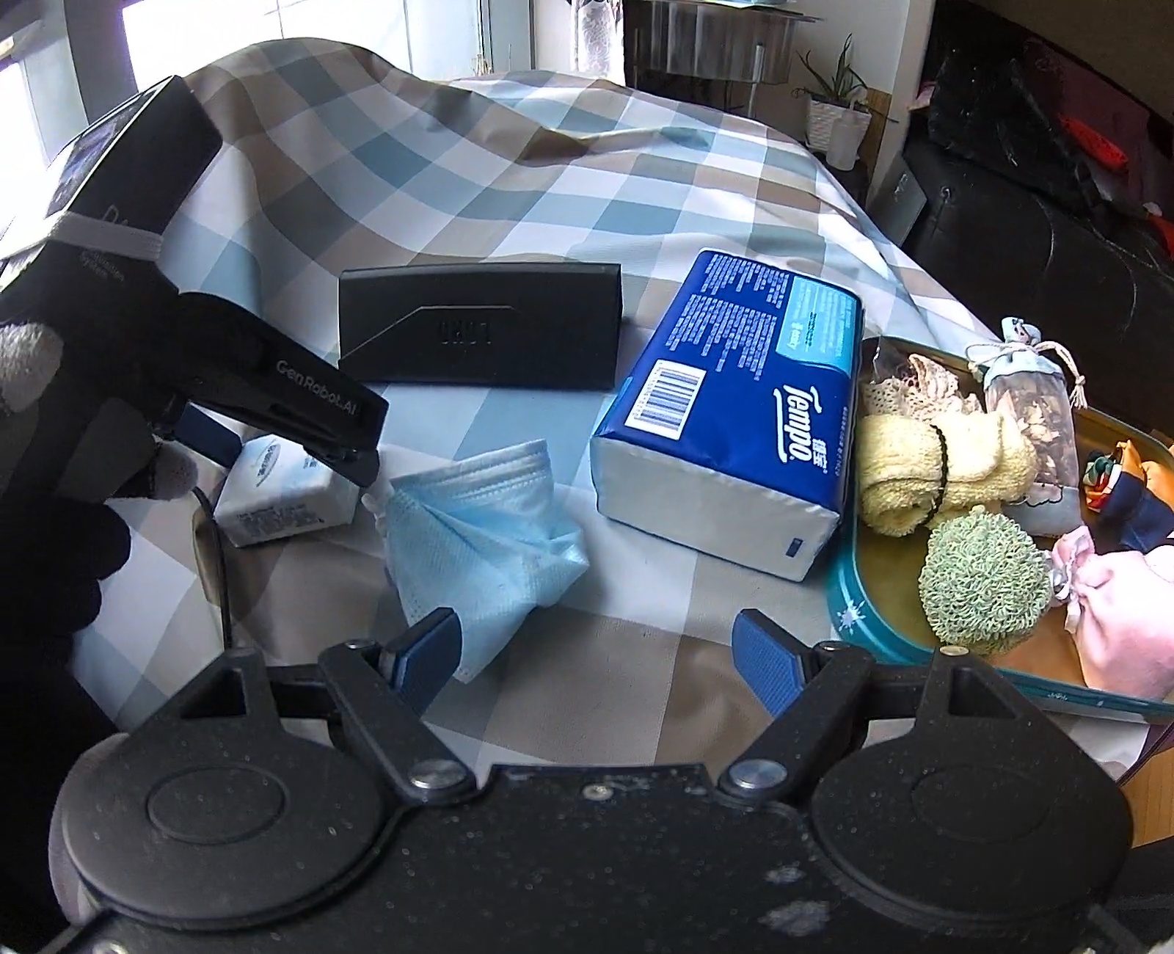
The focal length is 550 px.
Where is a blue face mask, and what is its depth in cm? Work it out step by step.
Location: (485, 536)
Edges: (397, 592), (579, 529)
Size in the image = √((579 - 397)² + (592 - 529)²) = 193 px
Physical size ≈ 7.5 cm
Distance from the camera = focal length × physical size / size in the image = 550 × 7.5 / 193 = 21.4 cm
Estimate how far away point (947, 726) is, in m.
0.057
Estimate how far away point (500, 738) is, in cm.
18.5
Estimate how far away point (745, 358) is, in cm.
22.2
